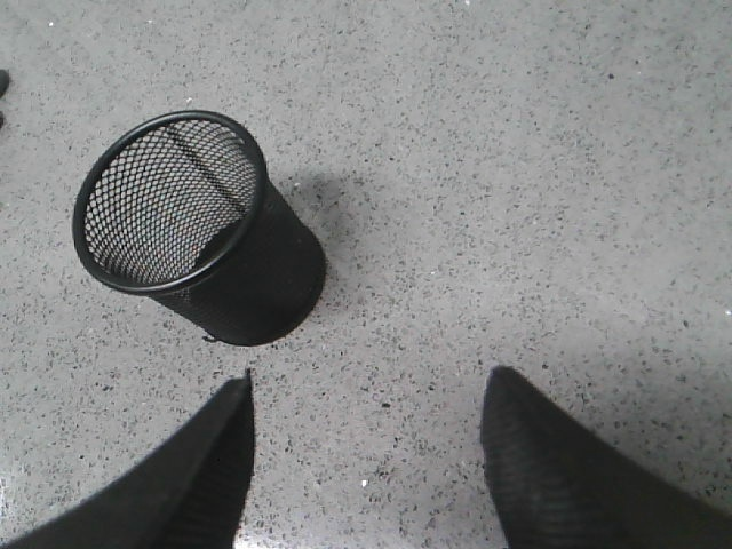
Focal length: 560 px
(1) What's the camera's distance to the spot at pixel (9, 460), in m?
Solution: 0.313
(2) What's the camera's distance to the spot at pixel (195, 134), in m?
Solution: 0.265
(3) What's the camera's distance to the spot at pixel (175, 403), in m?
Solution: 0.304
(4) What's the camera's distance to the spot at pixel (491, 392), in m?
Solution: 0.106
